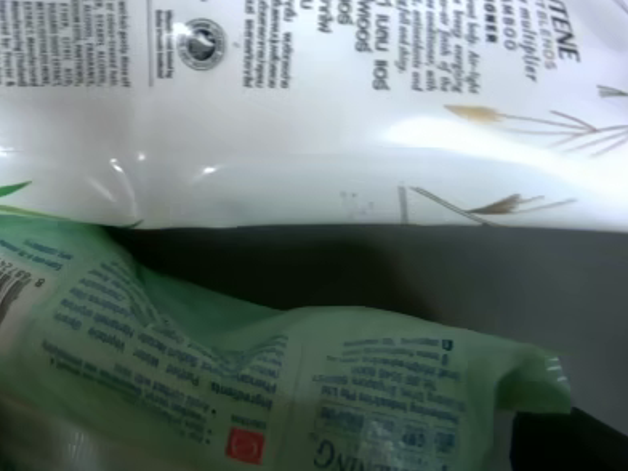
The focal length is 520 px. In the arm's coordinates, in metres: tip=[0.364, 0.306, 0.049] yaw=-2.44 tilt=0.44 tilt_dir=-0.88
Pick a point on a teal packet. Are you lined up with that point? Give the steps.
Teal packet: pixel (185, 404)
Going straight down, the gripper lands at: (233, 419)
Gap right in the picture ≈ -0.008 m
Gap up in the picture ≈ 0.006 m
Picture right, in the arm's axes = (cos(yaw), sin(yaw)) = (cos(-2.44), sin(-2.44)) = (-0.764, -0.645)
Picture up, in the arm's axes = (-sin(yaw), cos(yaw)) = (0.645, -0.764)
Move = gap right · picture right + gap up · picture up = -0.008 · (-0.764, -0.645) + 0.006 · (0.645, -0.764) = (0.010, 0.001) m
Goal = tip + move = (0.364, 0.306) + (0.010, 0.001) = (0.374, 0.307) m
Length of the move = √(0.010² + 0.001²) = 0.010 m
Lined up (within 0.02 m)? 0.010 < 0.02, so yes
